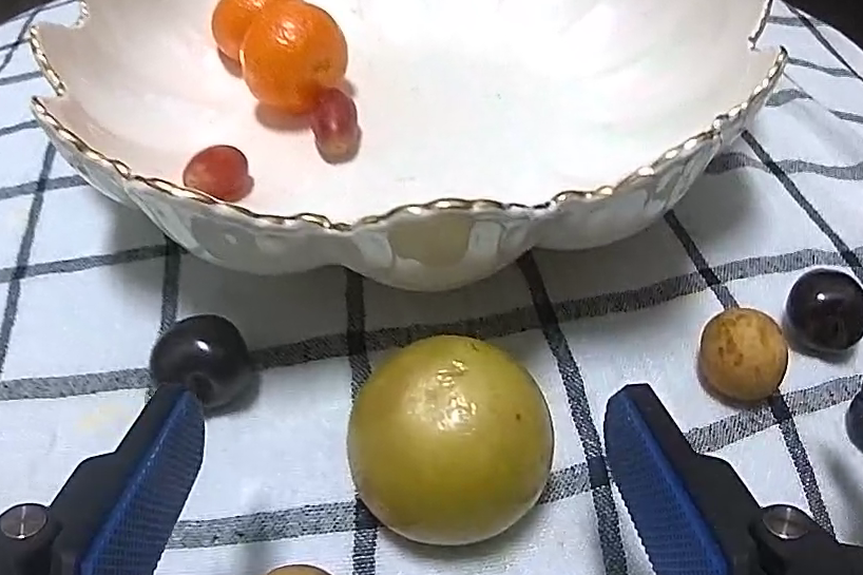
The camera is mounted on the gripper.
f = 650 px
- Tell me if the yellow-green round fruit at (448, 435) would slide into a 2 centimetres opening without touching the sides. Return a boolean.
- false
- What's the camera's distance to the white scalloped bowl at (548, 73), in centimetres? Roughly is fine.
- ~28 centimetres
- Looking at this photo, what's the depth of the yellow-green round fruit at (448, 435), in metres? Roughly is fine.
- ~0.12 metres
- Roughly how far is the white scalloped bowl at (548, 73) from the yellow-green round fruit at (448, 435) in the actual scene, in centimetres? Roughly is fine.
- ~20 centimetres
